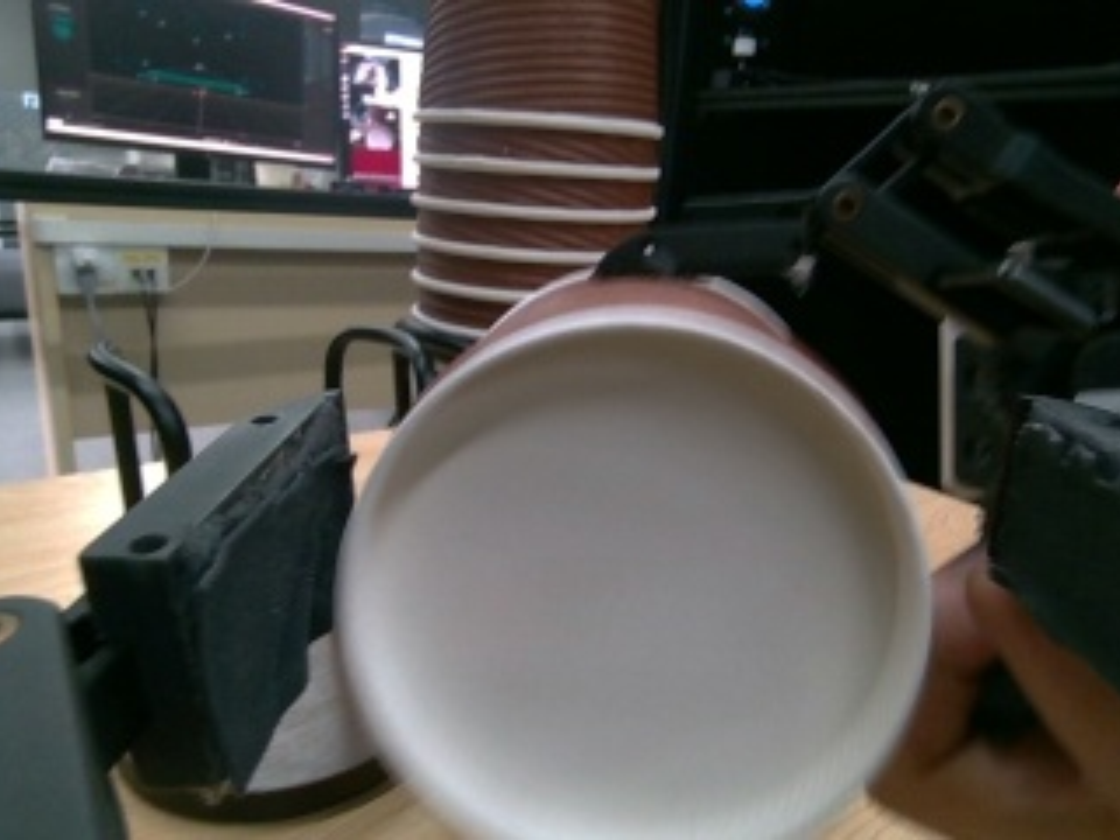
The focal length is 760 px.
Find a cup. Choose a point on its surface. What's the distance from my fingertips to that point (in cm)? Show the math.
Where the fingertips would meet: pixel (667, 463), depth ≈ 11.2 cm
Cup: pixel (631, 582), depth ≈ 7.3 cm
Ahead = object depth - fingertip depth = 7.3 - 11.2 = -3.9 cm
Right of the fingertips ≈ -0.7 cm
Down from the fingertips ≈ 0.9 cm
Total distance = √(ahead² + right² + down²) = √((-3.9)² + (-0.7)² + 0.9²) = 4.1 cm
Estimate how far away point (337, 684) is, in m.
0.26
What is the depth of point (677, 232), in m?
0.13
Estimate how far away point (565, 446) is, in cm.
7.2
